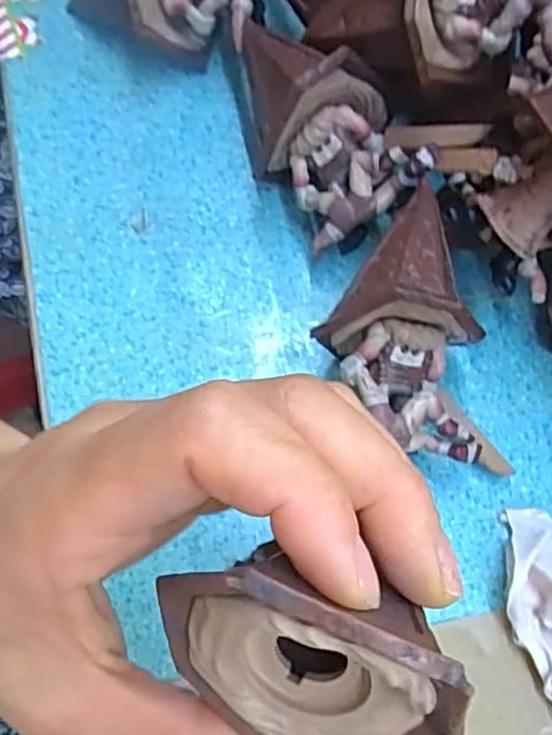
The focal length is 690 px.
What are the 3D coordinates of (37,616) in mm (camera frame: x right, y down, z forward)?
(-48, 51, 136)

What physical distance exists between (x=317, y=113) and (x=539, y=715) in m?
0.249

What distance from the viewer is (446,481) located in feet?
0.910

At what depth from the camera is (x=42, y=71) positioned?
1.178 feet

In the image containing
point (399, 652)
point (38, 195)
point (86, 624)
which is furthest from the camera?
point (38, 195)

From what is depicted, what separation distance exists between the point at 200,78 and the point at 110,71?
0.145ft

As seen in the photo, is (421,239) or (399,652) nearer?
(399,652)

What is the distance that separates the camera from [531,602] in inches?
9.96

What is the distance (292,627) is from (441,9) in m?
0.239

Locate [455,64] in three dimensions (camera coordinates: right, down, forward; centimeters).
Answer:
(7.1, -11.6, 28.3)

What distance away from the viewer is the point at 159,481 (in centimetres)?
11.6

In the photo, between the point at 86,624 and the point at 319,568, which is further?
the point at 86,624

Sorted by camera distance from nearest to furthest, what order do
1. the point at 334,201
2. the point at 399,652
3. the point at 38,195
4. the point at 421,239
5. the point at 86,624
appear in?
the point at 399,652 → the point at 86,624 → the point at 421,239 → the point at 334,201 → the point at 38,195

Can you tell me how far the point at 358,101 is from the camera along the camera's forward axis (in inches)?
11.82

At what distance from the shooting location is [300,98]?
0.920 ft

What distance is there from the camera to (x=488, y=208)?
266mm

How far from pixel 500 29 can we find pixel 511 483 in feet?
0.558

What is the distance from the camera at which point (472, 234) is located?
0.286 metres

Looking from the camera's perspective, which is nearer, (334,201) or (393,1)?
(393,1)

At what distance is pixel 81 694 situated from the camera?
0.143 metres

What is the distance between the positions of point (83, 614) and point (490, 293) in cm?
24.0

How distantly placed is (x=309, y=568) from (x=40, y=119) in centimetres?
30.3

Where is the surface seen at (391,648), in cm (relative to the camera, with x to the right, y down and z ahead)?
(1.9, 4.6, 10.6)
